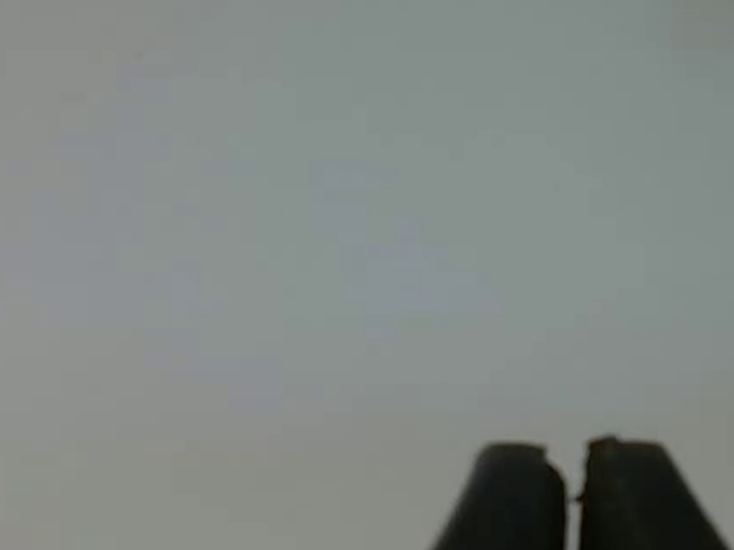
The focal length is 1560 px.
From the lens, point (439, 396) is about 31 centimeters away.
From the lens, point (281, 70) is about 39 centimeters away.
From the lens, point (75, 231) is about 35 centimeters away.
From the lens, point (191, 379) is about 32 centimeters away.
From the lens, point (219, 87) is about 38 centimeters away.
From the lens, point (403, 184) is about 35 centimeters away.
